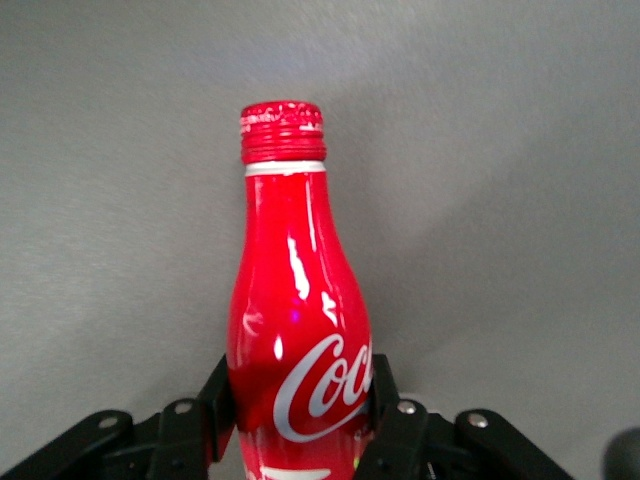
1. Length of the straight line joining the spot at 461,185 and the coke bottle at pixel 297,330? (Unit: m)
My estimate is 0.099m.
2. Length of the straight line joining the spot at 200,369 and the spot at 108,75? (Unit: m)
My estimate is 0.127m.
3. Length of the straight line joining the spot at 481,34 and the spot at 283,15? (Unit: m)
My estimate is 0.082m.
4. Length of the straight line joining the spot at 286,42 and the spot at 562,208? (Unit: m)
My estimate is 0.139m.
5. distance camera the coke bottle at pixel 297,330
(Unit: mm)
Its depth is about 114mm.
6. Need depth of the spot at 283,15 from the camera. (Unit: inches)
Estimated at 6.0in.
